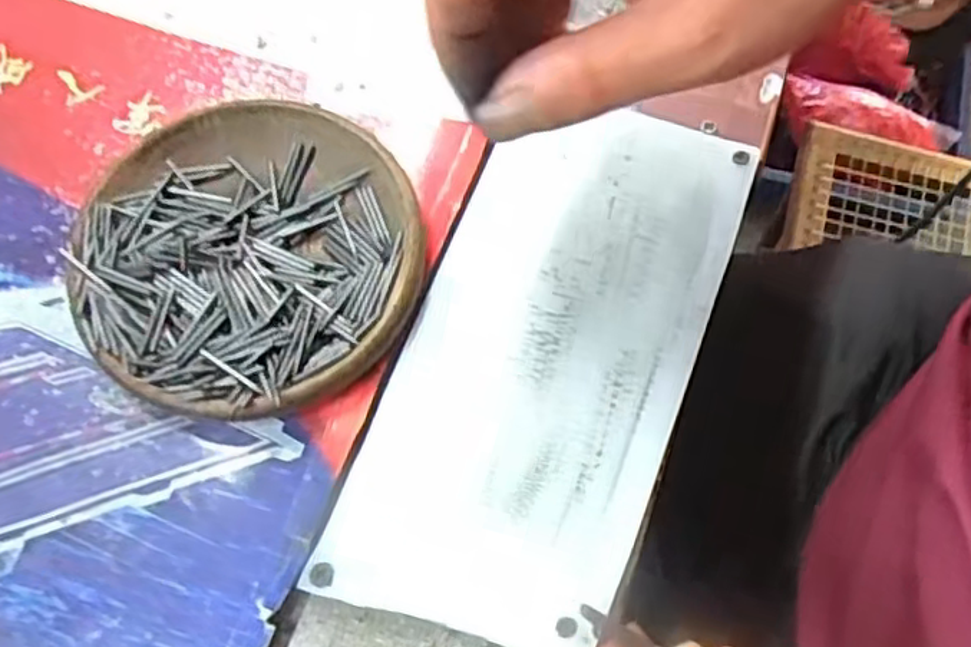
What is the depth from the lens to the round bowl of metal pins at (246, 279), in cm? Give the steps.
Opposite edges: (64, 255), (425, 255)
True size across the line of sight: about 12.2 cm
Apparent size = 425 - 64 = 361 px
Focal length: about 820 px
Distance = focal length * true size / apparent size = 820 * 12.2 / 361 = 27.7 cm
